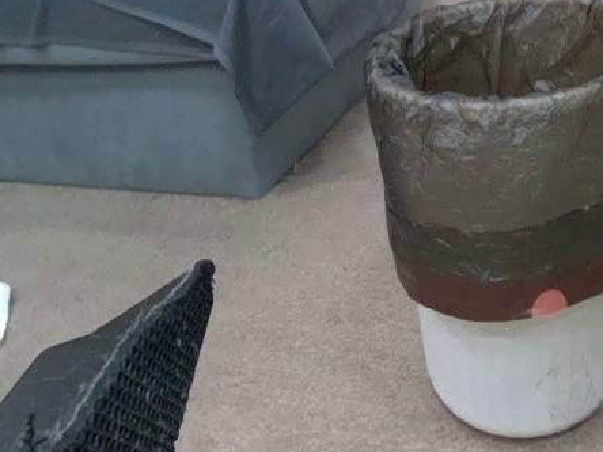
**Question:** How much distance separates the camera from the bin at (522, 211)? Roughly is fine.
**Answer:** The camera is 47 cm from the bin at (522, 211).

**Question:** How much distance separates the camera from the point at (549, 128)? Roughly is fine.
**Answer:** The camera is 45 cm from the point at (549, 128).

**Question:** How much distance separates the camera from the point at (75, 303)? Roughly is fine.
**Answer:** The camera is 91 cm from the point at (75, 303).

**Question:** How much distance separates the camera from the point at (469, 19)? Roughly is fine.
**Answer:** The camera is 66 cm from the point at (469, 19).

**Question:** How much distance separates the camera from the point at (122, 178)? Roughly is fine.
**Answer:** The camera is 116 cm from the point at (122, 178).

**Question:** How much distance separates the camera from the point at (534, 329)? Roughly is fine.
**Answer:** The camera is 53 cm from the point at (534, 329).

